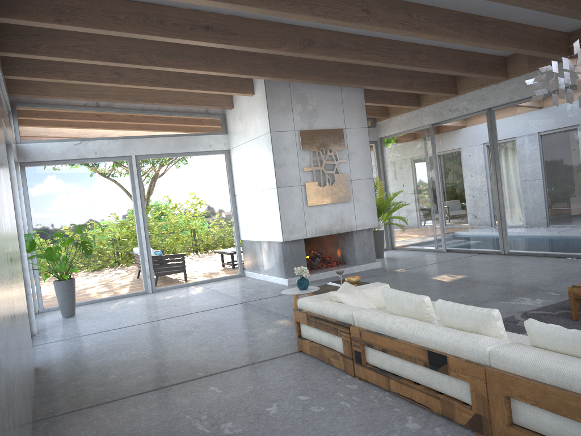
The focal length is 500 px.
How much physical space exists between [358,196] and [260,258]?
7.31 ft

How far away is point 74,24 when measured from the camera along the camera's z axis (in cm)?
567

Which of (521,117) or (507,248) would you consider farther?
(507,248)

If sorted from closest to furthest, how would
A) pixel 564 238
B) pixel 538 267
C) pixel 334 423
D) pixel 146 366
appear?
pixel 334 423 → pixel 146 366 → pixel 538 267 → pixel 564 238

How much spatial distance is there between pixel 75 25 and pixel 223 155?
16.6 ft

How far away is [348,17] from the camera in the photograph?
232 inches

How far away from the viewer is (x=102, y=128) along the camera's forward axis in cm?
950

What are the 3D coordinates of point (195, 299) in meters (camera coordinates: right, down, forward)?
(-1.60, 1.37, 8.45)

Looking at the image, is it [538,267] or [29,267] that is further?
[29,267]

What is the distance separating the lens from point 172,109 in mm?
10107

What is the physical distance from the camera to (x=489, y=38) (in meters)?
6.92

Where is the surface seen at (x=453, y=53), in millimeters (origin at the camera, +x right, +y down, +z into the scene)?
(2655, -2682, 8188)

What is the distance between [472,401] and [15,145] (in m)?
8.08

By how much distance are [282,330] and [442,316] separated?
2.74 m

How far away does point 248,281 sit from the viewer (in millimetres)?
9755

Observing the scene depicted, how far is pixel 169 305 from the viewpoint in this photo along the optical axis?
8.15 m

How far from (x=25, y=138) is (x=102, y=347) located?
4910 mm

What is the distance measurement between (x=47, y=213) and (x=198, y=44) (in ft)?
15.3

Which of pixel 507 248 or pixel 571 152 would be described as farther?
pixel 507 248

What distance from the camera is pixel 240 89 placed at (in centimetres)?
896

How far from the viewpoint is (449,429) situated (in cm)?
296

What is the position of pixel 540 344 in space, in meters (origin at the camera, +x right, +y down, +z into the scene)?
(1.32, 0.67, 2.65)

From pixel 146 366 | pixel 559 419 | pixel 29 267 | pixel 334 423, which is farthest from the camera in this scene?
pixel 29 267
